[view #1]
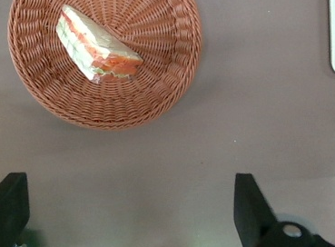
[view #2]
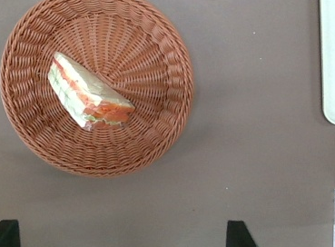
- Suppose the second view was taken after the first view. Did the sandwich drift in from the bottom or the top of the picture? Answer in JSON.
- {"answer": "the top"}
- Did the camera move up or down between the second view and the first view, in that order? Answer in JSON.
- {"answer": "down"}
